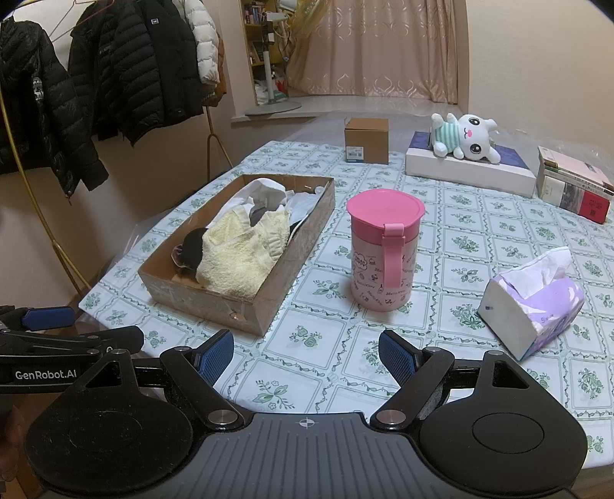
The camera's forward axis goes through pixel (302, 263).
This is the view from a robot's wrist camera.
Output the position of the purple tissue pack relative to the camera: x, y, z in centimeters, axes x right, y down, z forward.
(25.7, 4.4, 24.6)
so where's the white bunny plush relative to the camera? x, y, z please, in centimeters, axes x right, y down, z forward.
(39.0, -31.0, 56.8)
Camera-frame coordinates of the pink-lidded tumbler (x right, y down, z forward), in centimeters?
(8.4, -1.1, 30.0)
